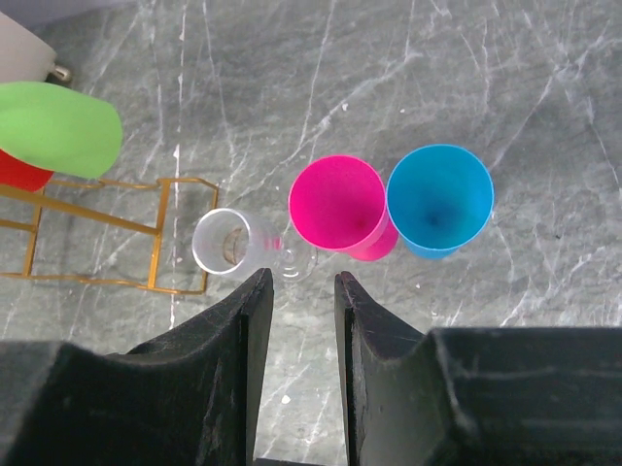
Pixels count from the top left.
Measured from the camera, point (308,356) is 0.477 metres away.
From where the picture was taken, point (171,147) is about 0.582 metres away.
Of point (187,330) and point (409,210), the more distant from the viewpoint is point (409,210).
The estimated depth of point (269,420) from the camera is 0.479 metres.
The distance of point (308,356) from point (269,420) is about 0.096 metres.
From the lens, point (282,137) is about 0.530 metres away.
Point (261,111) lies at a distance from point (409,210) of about 0.278 metres.
